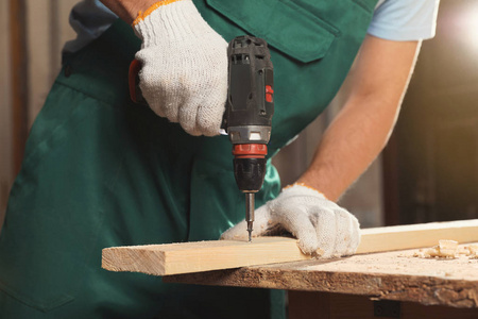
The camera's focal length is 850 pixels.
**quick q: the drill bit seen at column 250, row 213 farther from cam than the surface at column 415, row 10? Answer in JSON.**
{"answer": false}

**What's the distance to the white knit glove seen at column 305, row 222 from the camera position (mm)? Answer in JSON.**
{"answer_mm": 972}

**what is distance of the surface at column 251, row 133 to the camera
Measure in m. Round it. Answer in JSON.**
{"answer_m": 0.94}

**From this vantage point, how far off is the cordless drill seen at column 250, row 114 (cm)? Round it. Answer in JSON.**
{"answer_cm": 93}

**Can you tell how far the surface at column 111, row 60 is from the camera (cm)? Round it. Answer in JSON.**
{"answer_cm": 113}

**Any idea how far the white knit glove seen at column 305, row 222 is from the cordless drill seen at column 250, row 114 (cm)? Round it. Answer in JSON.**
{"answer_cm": 14}

